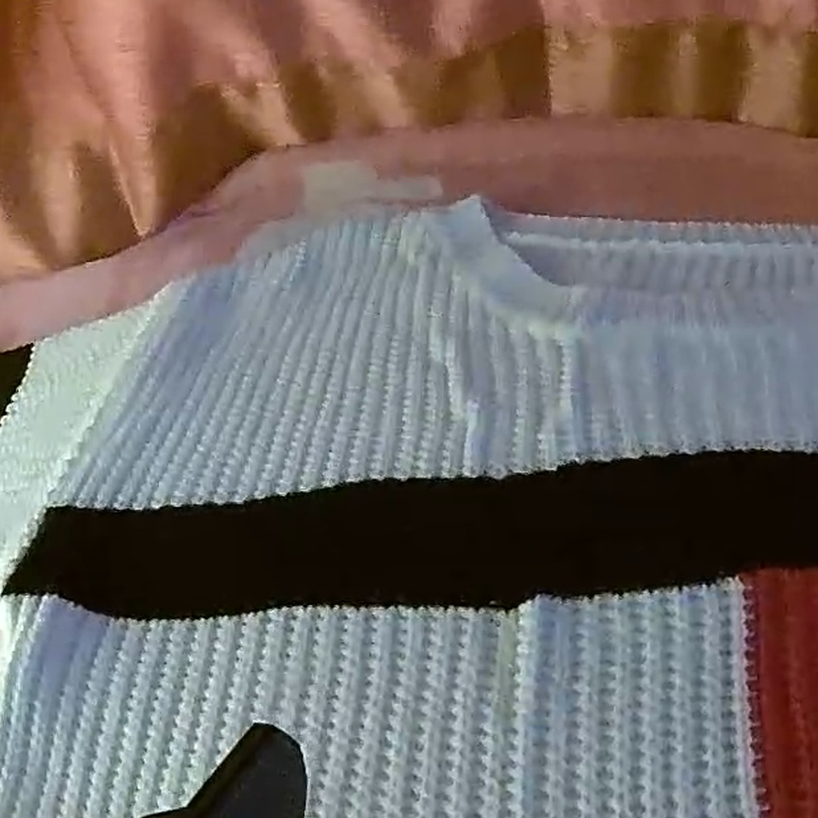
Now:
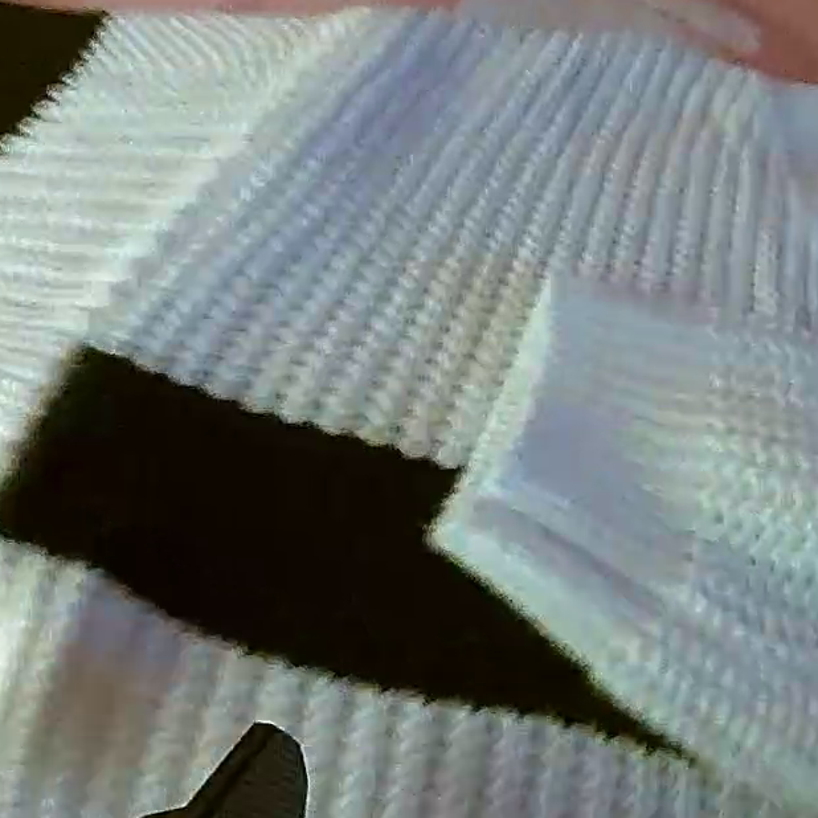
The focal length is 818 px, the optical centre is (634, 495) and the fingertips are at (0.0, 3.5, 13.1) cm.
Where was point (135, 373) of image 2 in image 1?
[76, 511]
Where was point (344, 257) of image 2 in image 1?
[179, 420]
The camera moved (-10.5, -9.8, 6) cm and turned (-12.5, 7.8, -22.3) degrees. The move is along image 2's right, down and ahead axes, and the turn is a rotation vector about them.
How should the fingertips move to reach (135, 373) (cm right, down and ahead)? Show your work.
In image 1: (76, 511)
Lens distortion: too large to triangulate
Depth ≈ 13.9 cm
Right of the camera ≈ -9.9 cm
Down from the camera ≈ -2.4 cm
Offset = (right, down, depth) - fingertips = (-9.9, -2.4, 13.9) - (0.0, 3.5, 13.1) = (-9.9, -5.9, 0.8) cm
If I closed now, would that point be between the fingertips? no
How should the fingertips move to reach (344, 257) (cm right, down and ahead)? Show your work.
In image 1: (179, 420)
Lens distortion: too large to triangulate
Depth ≈ 16.7 cm
Right of the camera ≈ -6.4 cm
Down from the camera ≈ -5.2 cm
Offset = (right, down, depth) - fingertips = (-6.4, -5.2, 16.7) - (0.0, 3.5, 13.1) = (-6.4, -8.7, 3.6) cm
If I closed now, would that point be between the fingertips? no
